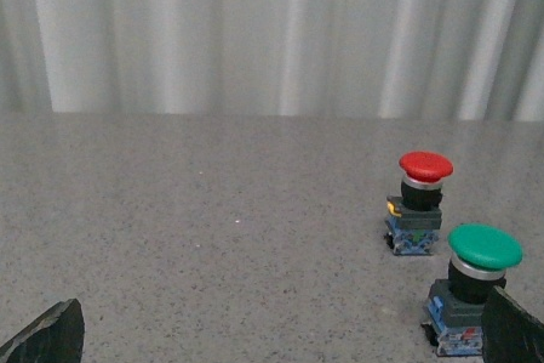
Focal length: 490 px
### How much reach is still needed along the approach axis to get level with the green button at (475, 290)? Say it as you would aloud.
thirteen centimetres

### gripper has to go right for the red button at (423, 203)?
yes

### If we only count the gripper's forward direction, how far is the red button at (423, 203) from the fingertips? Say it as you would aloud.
twenty-four centimetres

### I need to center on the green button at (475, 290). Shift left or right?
right

